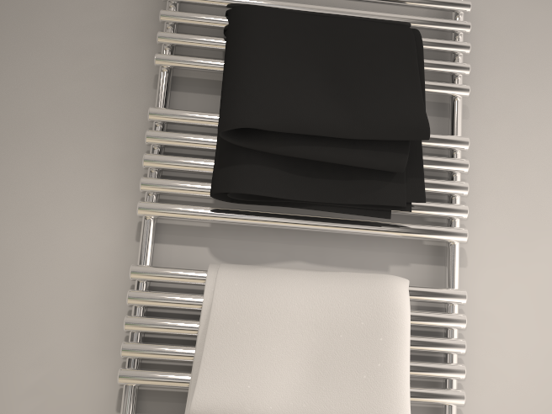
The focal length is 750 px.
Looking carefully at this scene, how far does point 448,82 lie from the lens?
3.80 ft

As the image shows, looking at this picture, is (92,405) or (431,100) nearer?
(92,405)

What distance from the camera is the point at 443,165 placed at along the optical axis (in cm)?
108

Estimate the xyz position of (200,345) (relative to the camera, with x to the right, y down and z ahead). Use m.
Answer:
(-0.10, 0.18, 0.97)

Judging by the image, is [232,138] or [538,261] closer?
[232,138]

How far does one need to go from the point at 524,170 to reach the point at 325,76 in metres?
0.36

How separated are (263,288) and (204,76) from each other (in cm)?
34

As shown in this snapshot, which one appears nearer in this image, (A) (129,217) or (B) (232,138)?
(B) (232,138)

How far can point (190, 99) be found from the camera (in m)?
1.12

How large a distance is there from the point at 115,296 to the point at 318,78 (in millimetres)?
415

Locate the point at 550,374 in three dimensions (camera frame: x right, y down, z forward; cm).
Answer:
(40, 24, 108)

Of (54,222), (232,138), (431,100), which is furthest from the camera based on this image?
(431,100)

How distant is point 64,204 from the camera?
1.08 m

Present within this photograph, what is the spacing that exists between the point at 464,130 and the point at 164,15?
487 mm

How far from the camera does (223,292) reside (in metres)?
0.99

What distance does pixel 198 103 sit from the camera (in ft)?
3.68

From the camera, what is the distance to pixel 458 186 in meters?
1.08

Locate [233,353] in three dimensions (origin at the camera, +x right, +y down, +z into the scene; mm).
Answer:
(-54, 188, 961)

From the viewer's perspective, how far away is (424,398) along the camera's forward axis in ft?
3.33

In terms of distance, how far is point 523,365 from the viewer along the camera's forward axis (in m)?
1.08

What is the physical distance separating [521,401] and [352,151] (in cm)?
44

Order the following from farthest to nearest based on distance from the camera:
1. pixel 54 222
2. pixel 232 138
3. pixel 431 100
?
pixel 431 100 > pixel 54 222 > pixel 232 138

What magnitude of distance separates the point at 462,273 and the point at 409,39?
353 millimetres
